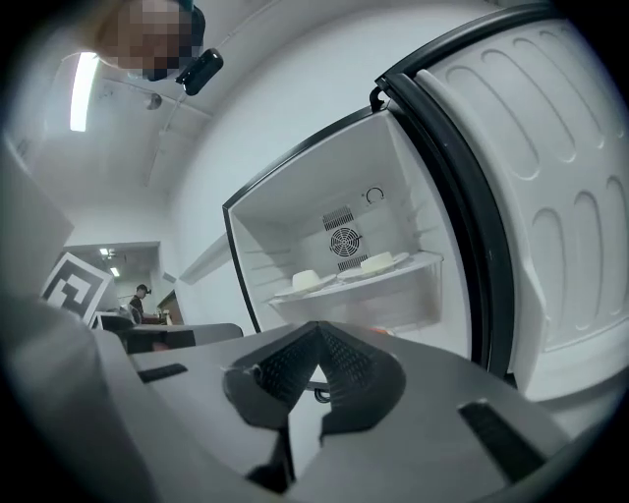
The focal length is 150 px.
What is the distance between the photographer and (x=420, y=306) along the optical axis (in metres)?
0.335

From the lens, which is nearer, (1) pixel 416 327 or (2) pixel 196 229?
(1) pixel 416 327

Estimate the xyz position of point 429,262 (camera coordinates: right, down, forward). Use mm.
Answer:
(165, 20, 194)

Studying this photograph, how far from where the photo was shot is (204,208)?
3.763 ft

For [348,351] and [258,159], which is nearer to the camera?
[348,351]

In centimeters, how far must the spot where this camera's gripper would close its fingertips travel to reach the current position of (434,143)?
20.8

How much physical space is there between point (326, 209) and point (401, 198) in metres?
0.209

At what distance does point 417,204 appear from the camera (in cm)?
22.3

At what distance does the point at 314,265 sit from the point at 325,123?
707 mm

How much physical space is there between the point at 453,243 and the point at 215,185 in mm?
1487

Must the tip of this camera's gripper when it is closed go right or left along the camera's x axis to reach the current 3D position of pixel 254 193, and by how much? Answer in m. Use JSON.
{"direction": "left", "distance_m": 0.130}

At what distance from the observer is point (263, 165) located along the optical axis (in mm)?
800

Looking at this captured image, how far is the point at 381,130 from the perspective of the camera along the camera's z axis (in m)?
0.191

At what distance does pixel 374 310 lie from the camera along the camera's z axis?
38.8 cm

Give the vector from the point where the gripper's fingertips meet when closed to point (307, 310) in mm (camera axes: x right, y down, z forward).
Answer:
(-34, 136, 333)

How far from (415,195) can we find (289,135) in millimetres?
818

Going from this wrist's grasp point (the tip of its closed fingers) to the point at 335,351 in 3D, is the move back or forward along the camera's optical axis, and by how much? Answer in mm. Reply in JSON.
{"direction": "back", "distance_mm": 21}

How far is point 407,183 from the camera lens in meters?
0.222

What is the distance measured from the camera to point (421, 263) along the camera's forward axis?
0.202 meters

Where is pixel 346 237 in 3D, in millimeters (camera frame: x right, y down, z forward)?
(72, -35, 405)

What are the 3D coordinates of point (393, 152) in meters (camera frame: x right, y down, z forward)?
(0.126, -0.167, 0.214)

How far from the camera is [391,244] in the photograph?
1.199 ft

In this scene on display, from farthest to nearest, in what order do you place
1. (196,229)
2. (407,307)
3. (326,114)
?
(196,229) → (326,114) → (407,307)

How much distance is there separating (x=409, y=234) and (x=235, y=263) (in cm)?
42.0

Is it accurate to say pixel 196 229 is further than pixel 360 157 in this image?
Yes

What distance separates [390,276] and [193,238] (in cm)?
184.1

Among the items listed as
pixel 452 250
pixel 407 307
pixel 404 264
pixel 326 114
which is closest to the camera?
pixel 452 250
